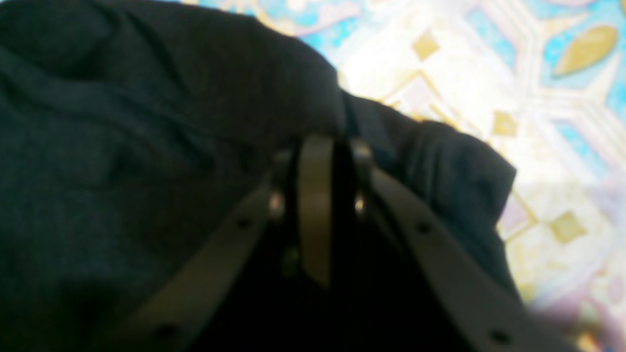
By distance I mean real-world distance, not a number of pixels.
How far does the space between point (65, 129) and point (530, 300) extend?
0.15 m

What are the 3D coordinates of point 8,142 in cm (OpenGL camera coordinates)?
(-10.6, 1.2, -14.1)

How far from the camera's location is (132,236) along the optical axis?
129mm

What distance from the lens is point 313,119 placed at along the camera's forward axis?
11.5 centimetres

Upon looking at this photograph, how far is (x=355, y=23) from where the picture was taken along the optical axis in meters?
0.13

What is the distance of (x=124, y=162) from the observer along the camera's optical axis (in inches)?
5.17

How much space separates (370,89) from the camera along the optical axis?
120 millimetres

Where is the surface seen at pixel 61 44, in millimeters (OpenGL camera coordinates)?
(-87, 45, -141)

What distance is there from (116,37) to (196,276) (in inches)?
4.00

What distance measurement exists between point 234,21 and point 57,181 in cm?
8.0

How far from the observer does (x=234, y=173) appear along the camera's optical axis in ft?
0.40

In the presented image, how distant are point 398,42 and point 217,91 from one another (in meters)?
0.06

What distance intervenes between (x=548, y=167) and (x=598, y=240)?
23 mm

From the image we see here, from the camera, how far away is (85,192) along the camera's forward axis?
13.3cm

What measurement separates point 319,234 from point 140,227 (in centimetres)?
6.5

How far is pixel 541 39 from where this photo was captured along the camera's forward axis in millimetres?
111

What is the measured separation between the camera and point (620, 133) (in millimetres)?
103

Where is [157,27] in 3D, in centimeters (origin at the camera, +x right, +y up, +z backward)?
(-5.1, 4.9, -13.3)
